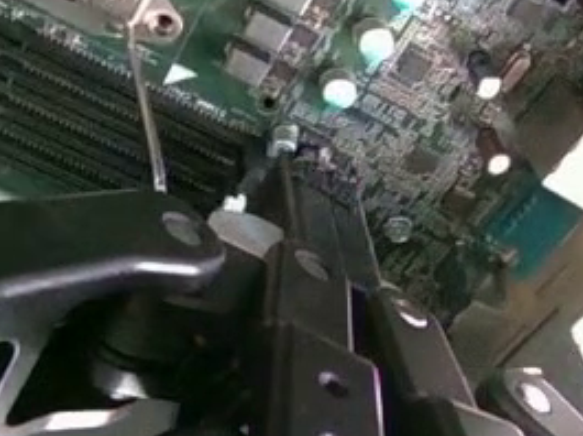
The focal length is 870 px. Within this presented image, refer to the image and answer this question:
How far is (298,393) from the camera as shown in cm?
8.8

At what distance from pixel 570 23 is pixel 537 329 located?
75mm

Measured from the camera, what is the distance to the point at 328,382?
9.4cm

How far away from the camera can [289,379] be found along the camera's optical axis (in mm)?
90

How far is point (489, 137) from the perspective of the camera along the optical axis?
22.2cm

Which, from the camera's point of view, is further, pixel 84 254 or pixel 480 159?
pixel 480 159

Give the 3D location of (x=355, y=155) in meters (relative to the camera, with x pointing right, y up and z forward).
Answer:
(0.016, 0.016, 0.230)

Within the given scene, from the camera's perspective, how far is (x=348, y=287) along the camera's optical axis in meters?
0.12

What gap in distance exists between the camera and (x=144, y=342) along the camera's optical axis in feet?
0.35

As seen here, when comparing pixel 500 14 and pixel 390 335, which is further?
pixel 500 14

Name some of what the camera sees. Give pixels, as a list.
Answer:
- thin wire lever [144, 97]

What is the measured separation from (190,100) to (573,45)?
94 mm

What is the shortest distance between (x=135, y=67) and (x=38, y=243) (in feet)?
0.41

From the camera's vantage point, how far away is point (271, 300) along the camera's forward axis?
11.1 centimetres

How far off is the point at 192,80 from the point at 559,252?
0.10m

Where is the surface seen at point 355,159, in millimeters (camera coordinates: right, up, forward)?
(16, 15, 231)

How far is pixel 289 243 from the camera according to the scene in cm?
12.9

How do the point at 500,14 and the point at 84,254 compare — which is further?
the point at 500,14
